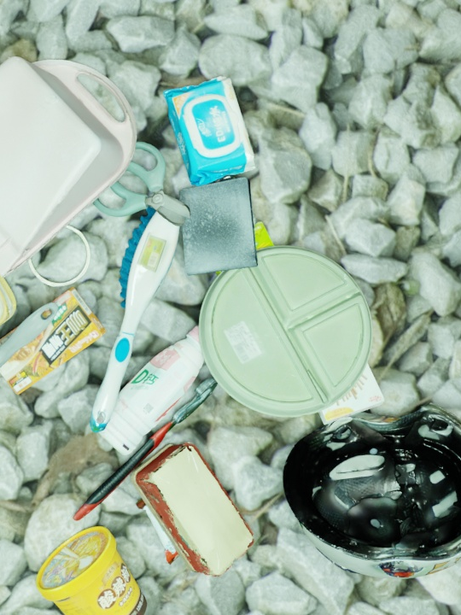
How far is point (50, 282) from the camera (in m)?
1.063
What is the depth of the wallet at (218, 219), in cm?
103.9
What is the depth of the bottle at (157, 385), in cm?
106.1
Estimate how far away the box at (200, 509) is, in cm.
104.8
